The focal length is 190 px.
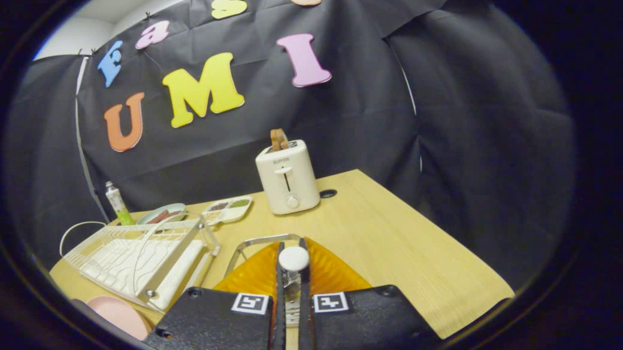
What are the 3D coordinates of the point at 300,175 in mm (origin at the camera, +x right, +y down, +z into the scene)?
(-23, 2, 404)

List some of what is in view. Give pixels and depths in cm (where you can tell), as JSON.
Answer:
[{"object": "spoon", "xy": [294, 259]}, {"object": "paint tray", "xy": [227, 209], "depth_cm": 51.7}, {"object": "table", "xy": [383, 246], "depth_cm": 26.3}, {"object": "white dish rack", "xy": [135, 260]}, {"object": "pink plate", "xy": [119, 314]}, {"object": "orange basket", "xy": [258, 275]}]

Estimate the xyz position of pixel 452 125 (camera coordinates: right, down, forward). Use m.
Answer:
(0.528, -0.195, 0.543)

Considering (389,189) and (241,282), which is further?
(389,189)

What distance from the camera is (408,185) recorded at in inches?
32.16

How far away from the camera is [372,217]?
1.170ft

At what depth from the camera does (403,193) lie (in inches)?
32.49

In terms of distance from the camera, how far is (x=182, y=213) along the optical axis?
1.714ft

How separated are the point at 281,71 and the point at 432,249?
0.782 meters

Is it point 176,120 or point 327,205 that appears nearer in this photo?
point 327,205

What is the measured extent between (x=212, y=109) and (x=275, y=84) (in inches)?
10.88

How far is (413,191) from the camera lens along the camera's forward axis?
82.8cm

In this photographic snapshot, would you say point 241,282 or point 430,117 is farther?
point 430,117

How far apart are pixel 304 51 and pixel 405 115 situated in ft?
1.718

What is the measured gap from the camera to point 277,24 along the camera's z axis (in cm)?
57.5

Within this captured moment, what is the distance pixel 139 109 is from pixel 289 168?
0.843 meters

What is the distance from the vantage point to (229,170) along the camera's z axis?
2.342ft

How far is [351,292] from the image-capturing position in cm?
6.8
